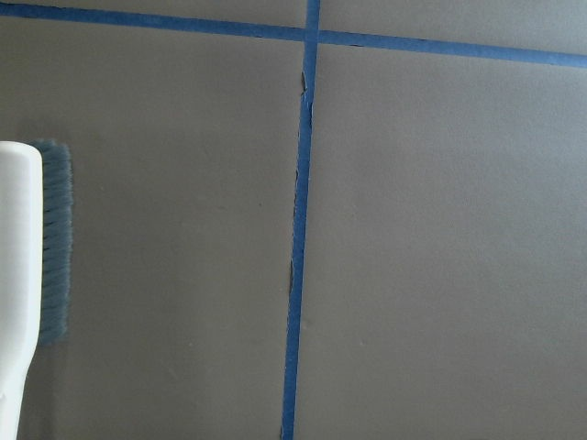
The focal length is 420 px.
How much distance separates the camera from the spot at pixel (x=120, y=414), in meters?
0.33
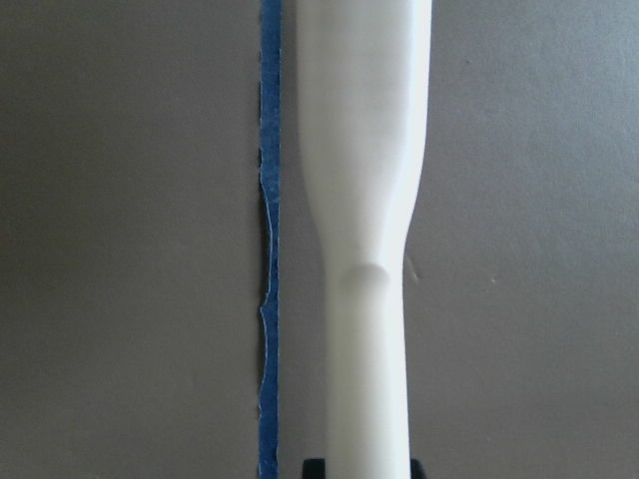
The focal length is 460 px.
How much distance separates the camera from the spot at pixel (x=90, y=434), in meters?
0.23
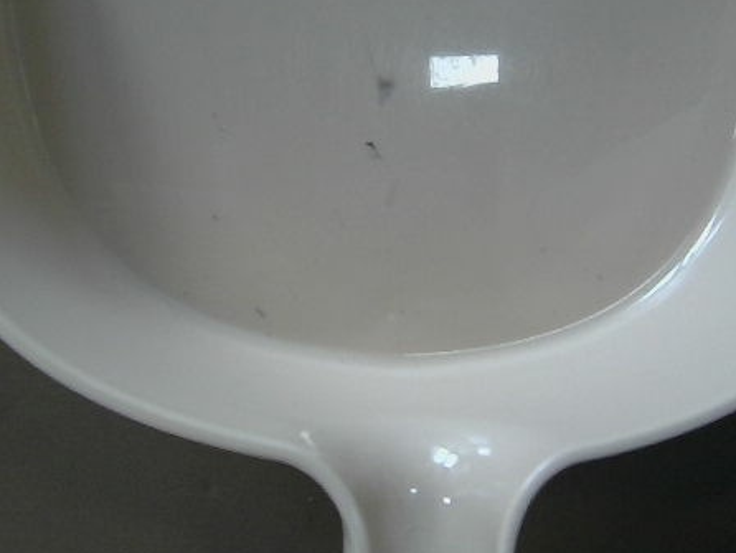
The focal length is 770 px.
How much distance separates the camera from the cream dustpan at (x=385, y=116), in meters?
0.21
